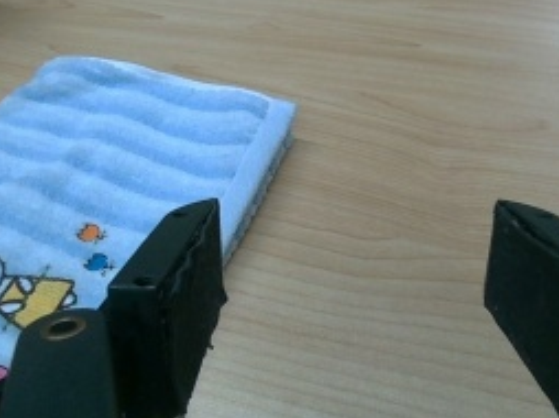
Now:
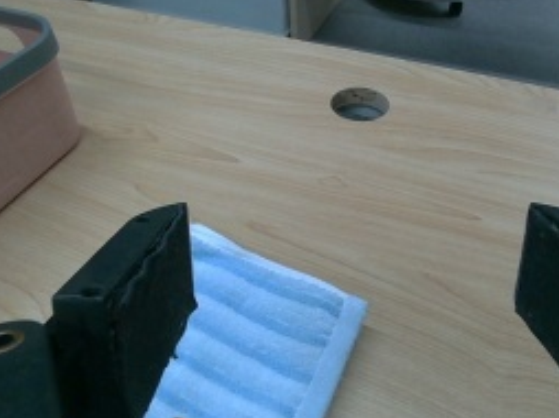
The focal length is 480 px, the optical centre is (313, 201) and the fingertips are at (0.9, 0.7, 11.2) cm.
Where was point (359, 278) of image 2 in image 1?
[290, 95]
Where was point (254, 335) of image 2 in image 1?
[174, 147]
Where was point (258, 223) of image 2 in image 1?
[183, 65]
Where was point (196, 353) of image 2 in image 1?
[110, 164]
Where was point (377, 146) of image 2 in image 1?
out of view
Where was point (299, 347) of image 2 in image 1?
[223, 149]
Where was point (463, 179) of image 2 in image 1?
[402, 15]
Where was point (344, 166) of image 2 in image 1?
[276, 13]
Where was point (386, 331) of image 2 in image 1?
[320, 141]
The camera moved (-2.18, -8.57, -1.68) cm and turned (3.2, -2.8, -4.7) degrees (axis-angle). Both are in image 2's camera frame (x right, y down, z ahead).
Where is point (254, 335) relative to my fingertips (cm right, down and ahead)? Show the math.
Same point in image 1: (174, 147)
Lens distortion: small
With the camera's turn undone = (174, 147) rotated by (-3.2, 2.8, 4.7) degrees = (203, 164)
Disparity in y = 164 − 335 = -171 px
Pixels from centre = 164 − 201 = -37 px
Depth = (focal length × move down − pixels from centre × move ahead) / disparity = (480 × (-8.57) − (-37) × (-1.68)) / (-171) = (-4113.6 − 62.16) / (-171) = -4175.76 / (-171) = 24.4 cm
Right of the camera = (x − centre x) × depth / focal length = (254 − 313) × 24.4 / 480 = -3.0 cm
Down from the camera = (y − centre y) × depth / focal length = (335 − 201) × 24.4 / 480 = 6.8 cm
Offset = (right, down, depth) − fingertips = (-3.0, 6.8, 24.4) − (0.9, 0.7, 11.2) = (-3.9, 6.1, 13.2) cm
Between the fingers? no
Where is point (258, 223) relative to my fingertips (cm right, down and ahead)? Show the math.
Same point in image 1: (183, 65)
Lens distortion: small
With the camera's turn undone = (183, 65) rotated by (-3.2, 2.8, 4.7) degrees = (220, 86)
Disparity in y = 86 − 223 = -137 px
Pixels from centre = 86 − 201 = -115 px
Depth = (focal length × move down − pixels from centre × move ahead) / disparity = (480 × (-8.57) − (-115) × (-1.68)) / (-137) = (-4113.6 − 193.2) / (-137) = -4306.8 / (-137) = 31.4 cm
Right of the camera = (x − centre x) × depth / focal length = (258 − 313) × 31.4 / 480 = -3.6 cm
Down from the camera = (y − centre y) × depth / focal length = (223 − 201) × 31.4 / 480 = 1.4 cm
Offset = (right, down, depth) − fingertips = (-3.6, 1.4, 31.4) − (0.9, 0.7, 11.2) = (-4.5, 0.7, 20.2) cm
Between the fingers? no
